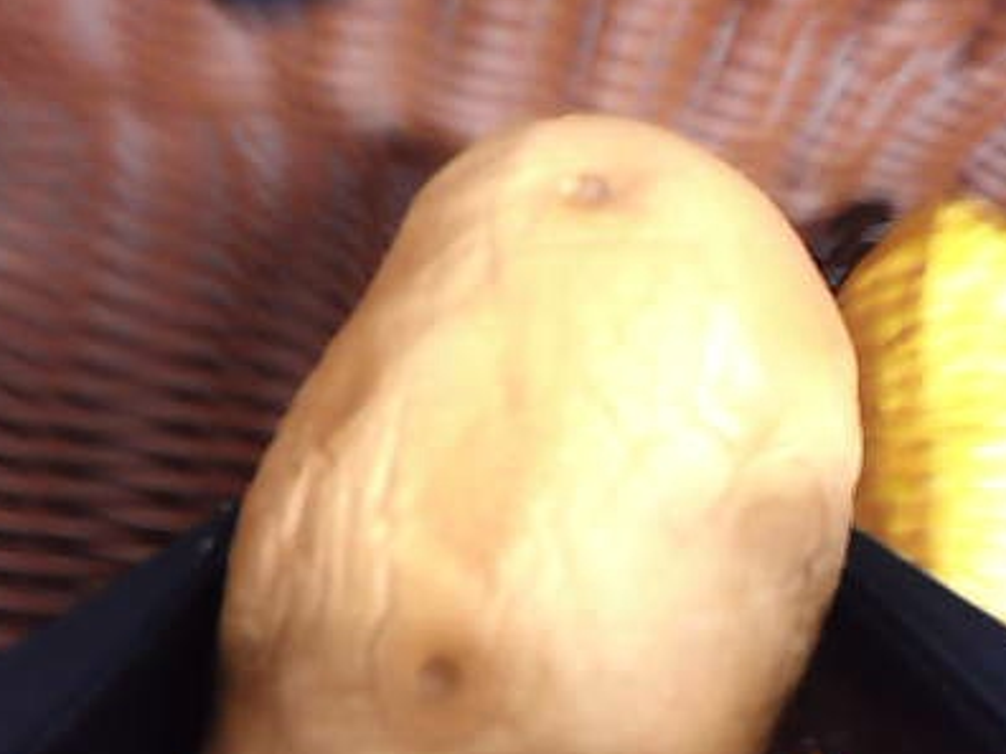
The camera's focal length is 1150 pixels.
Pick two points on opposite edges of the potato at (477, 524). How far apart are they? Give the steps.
Real span ≈ 5.2 cm
Opposite edges: (248, 493), (840, 575)
Span in pixels = √((840 − 248)² + (575 − 493)²) = 598 px
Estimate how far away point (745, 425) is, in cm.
9.1
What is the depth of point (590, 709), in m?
0.082
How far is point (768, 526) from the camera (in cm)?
9.1
